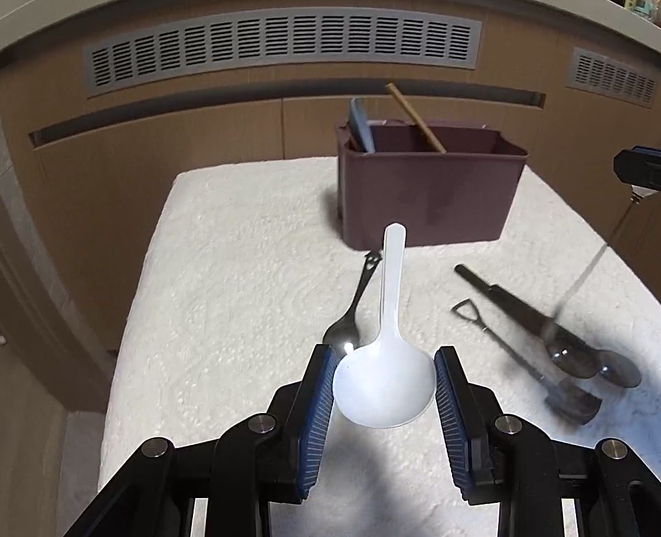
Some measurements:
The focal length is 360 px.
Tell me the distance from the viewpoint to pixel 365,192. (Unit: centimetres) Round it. around 32 cm
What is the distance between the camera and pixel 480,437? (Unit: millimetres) around 68 mm
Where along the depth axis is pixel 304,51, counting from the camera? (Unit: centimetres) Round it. around 43 cm
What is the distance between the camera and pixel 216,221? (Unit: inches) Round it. around 16 in
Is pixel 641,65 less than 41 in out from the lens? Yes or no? yes
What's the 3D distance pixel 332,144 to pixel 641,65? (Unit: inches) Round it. around 26 in
